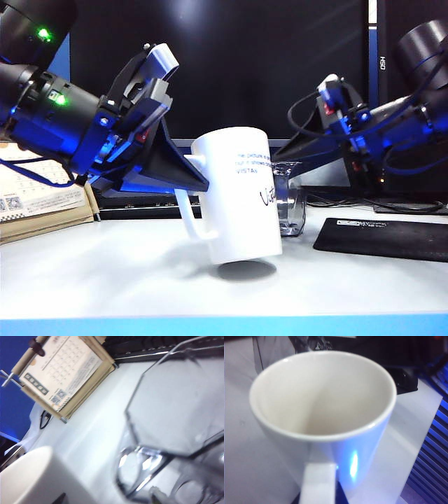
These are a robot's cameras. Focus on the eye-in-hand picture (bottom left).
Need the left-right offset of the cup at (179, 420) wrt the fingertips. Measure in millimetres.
74 to the right

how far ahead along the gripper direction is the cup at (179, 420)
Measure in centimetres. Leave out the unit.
12.5

